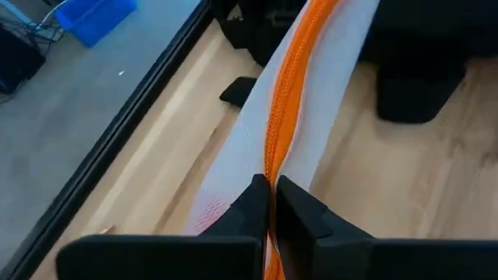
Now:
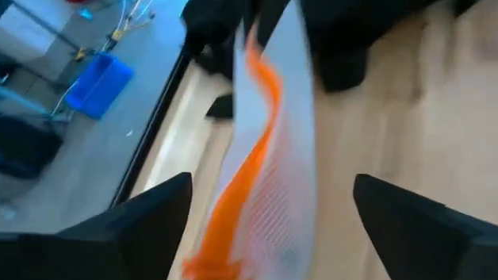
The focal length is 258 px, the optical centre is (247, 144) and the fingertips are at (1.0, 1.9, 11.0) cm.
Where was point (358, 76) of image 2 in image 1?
[431, 115]
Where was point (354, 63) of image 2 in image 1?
[431, 96]
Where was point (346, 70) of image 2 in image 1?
[417, 101]
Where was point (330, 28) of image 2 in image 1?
[408, 37]
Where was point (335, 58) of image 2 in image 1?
[405, 81]
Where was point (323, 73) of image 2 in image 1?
[380, 93]
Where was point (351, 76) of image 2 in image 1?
[423, 113]
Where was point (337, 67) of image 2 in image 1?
[404, 93]
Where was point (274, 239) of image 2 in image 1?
out of view
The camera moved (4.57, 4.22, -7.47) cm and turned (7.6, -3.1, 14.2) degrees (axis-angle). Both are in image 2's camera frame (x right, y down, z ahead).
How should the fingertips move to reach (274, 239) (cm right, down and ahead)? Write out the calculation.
Match in image 1: out of view, so can't triangulate
Depth: about 12.6 cm
Right of the camera = (x - centre x) * depth / focal length = (274 - 247) * 12.6 / 258 = 1.3 cm
Down from the camera = (y - centre y) * depth / focal length = (239 - 144) * 12.6 / 258 = 4.6 cm
From the fingertips = (right, down, depth) - fingertips = (1.3, 4.6, 12.6) - (1.0, 1.9, 11.0) = (0.3, 2.7, 1.6) cm
If I closed now, would that point be between the fingertips? no
